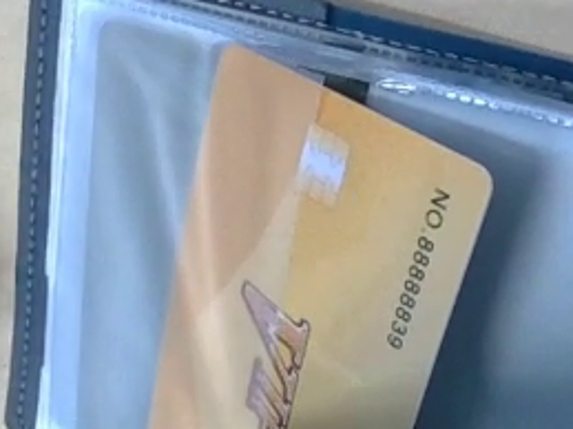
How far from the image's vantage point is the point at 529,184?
14.7 centimetres

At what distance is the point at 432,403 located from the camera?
6.32 inches

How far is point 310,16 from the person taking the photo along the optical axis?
6.29 inches

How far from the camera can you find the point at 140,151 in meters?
0.18

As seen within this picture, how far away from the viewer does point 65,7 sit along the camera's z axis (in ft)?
0.59

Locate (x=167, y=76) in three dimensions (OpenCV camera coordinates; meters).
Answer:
(-0.021, -0.025, 0.175)

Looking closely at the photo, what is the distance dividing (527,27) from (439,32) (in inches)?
0.54

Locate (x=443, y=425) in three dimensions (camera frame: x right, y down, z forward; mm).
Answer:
(27, 36, 160)

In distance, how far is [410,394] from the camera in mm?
144

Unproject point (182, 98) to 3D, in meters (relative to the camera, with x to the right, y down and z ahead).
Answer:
(-0.018, -0.021, 0.174)

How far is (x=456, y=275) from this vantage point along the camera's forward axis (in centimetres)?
13.7

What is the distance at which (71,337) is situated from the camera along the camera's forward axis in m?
0.20

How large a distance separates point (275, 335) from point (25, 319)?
69mm

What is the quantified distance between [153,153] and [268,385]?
49 millimetres

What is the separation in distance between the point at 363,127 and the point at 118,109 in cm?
5.8

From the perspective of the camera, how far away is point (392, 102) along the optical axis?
0.15 m
